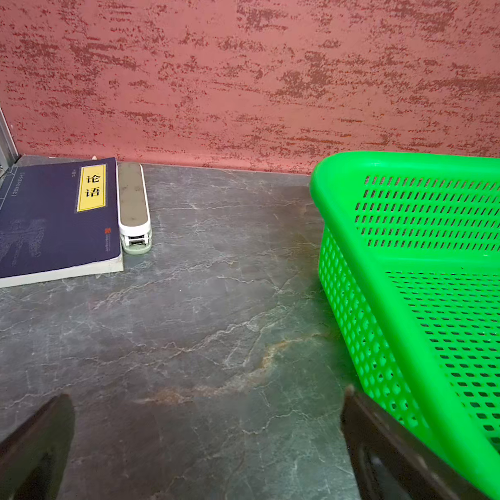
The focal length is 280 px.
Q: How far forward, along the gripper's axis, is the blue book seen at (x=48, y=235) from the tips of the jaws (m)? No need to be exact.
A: approx. 0.19 metres
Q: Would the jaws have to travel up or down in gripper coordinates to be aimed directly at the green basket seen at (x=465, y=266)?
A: down
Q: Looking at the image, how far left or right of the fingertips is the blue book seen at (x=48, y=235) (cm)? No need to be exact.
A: 16 centimetres to the left
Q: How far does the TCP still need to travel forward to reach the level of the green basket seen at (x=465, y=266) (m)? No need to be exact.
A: approx. 0.19 metres
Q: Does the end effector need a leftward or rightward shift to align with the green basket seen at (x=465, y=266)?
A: right
